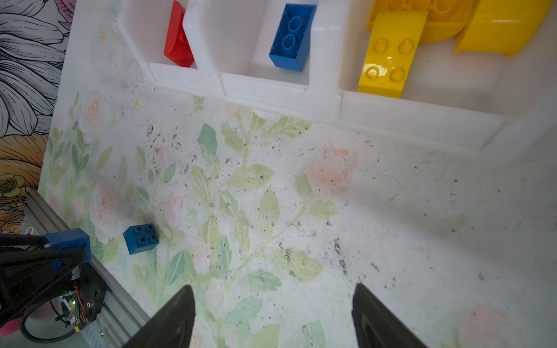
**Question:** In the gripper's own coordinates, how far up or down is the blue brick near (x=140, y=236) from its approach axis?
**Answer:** down 9.6 cm

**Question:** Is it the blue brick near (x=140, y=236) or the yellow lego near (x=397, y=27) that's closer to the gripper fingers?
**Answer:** yellow lego

